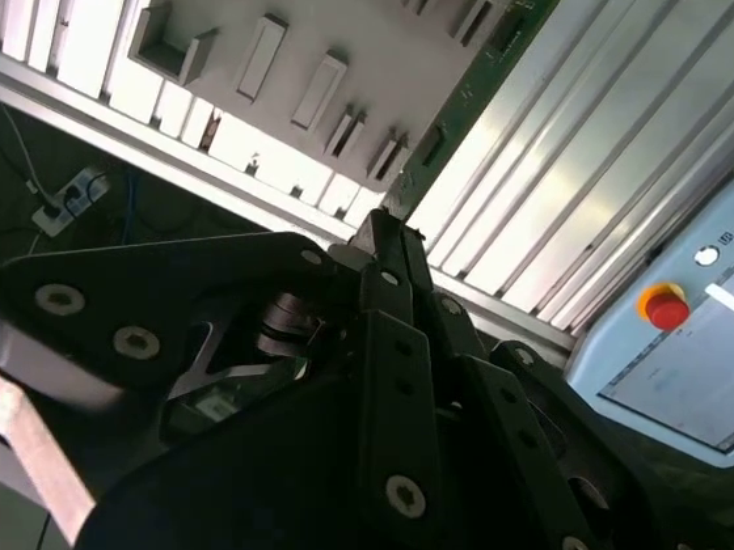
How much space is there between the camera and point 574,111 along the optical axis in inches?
14.98

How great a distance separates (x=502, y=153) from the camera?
1.309ft

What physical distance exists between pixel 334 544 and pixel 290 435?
0.017 m

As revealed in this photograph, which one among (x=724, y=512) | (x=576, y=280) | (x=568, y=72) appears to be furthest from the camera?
(x=724, y=512)

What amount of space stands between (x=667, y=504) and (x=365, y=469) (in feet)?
0.207

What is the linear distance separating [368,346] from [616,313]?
40.3 cm

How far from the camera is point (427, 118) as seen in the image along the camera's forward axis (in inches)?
14.90

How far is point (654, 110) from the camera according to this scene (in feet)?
1.243

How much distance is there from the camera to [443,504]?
0.068 metres

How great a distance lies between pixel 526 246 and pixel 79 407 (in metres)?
0.412

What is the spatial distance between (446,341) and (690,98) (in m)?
0.364

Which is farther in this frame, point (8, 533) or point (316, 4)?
point (8, 533)

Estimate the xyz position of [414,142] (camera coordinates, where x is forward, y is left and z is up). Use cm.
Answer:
(38.8, -3.6, 9.9)

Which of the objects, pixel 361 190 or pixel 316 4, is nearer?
pixel 316 4

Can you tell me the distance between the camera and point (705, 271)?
409 mm

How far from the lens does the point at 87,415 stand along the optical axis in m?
0.070

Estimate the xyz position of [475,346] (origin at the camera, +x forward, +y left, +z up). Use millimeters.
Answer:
(121, -25, -17)

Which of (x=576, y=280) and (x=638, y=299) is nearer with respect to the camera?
(x=638, y=299)

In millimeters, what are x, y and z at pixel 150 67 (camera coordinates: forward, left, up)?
(327, 139, 133)

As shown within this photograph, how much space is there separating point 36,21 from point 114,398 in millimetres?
401

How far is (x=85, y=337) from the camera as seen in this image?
0.069 meters

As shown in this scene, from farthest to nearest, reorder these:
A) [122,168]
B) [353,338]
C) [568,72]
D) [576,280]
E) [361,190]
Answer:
[122,168] → [576,280] → [361,190] → [568,72] → [353,338]

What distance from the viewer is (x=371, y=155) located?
39.4 centimetres
